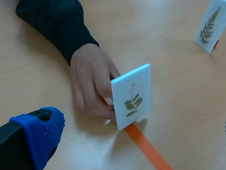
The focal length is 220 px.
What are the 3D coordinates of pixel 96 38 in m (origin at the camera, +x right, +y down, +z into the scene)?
(-0.033, -0.096, 0.471)

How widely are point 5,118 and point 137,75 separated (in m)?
0.204

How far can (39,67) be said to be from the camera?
1.319ft

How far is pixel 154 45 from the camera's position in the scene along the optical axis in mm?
472

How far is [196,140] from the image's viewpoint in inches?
12.56

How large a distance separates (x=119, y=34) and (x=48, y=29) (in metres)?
0.153

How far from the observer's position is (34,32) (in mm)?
469

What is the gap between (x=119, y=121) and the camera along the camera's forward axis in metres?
0.303

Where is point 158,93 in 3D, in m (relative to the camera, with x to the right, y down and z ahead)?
(0.081, 0.015, 0.379)

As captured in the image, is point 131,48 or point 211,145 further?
point 131,48

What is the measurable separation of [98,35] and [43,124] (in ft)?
1.329

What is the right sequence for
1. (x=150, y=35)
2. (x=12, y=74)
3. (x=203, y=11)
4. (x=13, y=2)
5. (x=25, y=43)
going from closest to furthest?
1. (x=12, y=74)
2. (x=25, y=43)
3. (x=150, y=35)
4. (x=13, y=2)
5. (x=203, y=11)

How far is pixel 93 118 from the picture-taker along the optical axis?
0.336 m

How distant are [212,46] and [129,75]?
274 mm

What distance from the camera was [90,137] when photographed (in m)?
0.313

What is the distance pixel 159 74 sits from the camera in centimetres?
41.3

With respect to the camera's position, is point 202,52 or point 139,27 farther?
point 139,27
